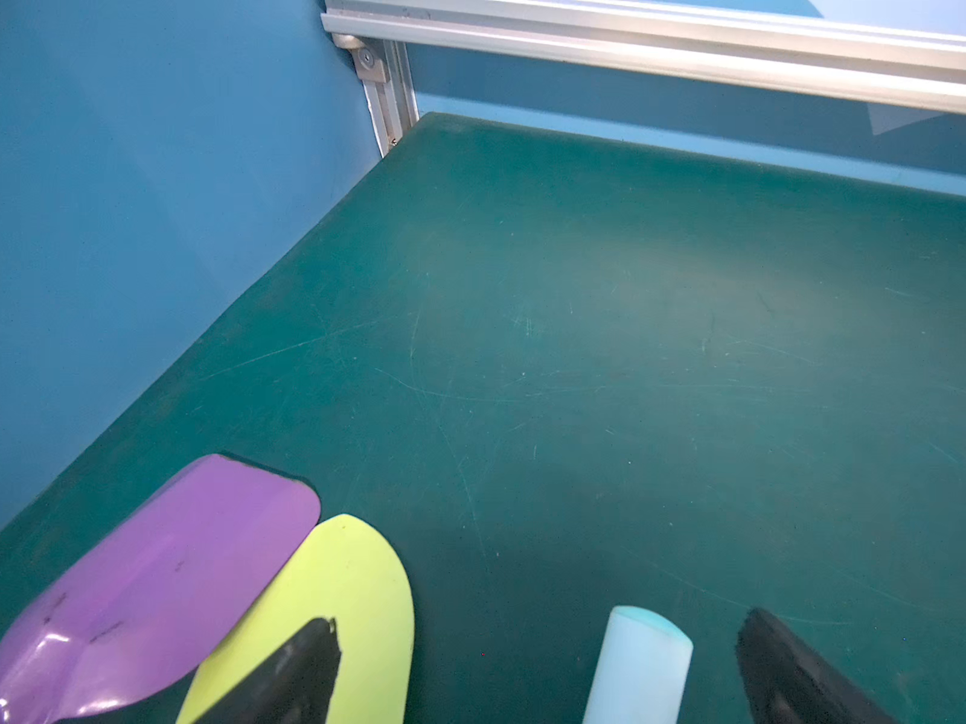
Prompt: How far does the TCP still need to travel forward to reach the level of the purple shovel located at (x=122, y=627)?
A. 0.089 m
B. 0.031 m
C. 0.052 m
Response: B. 0.031 m

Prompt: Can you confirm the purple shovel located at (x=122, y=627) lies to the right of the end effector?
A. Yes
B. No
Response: B. No

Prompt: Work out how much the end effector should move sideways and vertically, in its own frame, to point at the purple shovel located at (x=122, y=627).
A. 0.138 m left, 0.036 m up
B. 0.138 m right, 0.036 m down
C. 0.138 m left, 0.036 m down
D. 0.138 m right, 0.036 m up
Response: C. 0.138 m left, 0.036 m down

